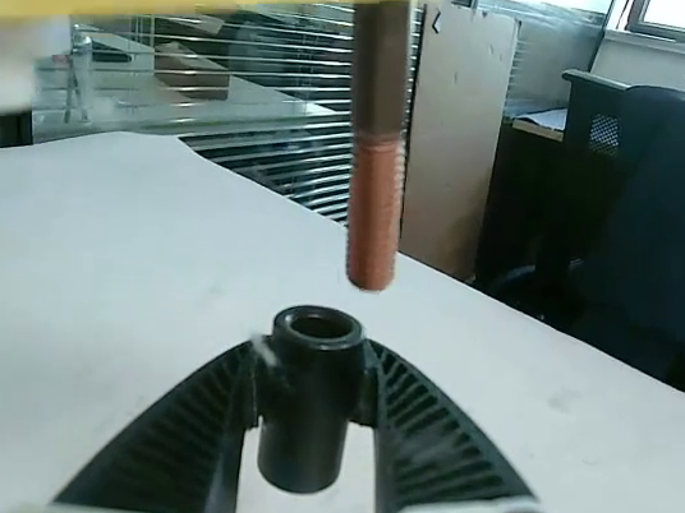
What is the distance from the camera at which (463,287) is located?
20.16 inches

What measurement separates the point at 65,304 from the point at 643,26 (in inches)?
74.51

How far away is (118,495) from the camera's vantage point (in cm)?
8.2

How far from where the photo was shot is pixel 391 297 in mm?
470

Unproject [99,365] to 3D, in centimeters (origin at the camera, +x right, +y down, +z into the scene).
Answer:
(-14.1, 6.4, 33.3)

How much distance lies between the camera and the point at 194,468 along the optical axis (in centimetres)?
9.1

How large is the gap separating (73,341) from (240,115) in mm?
637

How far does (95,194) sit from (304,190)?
52.7 centimetres

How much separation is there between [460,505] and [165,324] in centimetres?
32.6

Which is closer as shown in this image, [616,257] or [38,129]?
[616,257]

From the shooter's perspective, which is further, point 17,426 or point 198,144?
point 198,144

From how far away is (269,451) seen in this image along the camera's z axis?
13.3cm

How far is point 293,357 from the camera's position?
12.3 cm

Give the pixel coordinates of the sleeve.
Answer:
(316, 328)

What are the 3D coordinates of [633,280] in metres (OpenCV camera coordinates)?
(0.231, 0.019, 0.466)

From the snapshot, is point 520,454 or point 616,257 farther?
point 616,257

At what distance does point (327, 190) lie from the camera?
42.86 inches

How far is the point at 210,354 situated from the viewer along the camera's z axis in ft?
1.187
